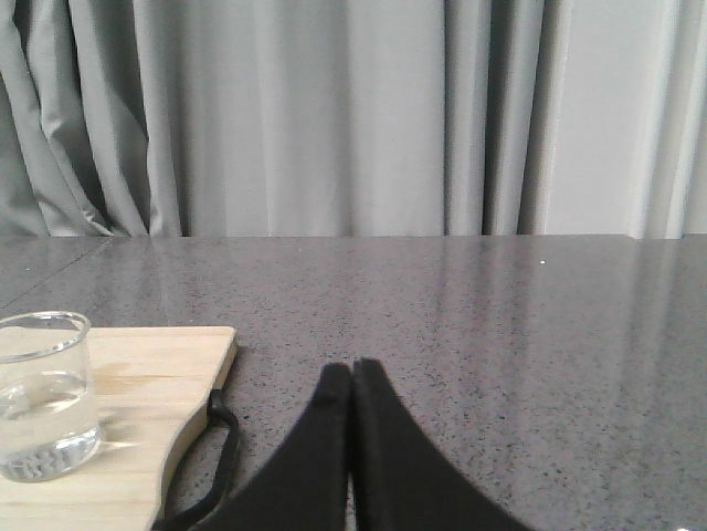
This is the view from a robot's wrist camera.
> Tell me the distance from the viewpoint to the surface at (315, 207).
27.7 inches
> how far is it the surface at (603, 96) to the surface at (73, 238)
27.0 inches
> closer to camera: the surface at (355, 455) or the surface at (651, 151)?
The surface at (355, 455)
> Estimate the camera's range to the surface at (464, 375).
14.3 inches
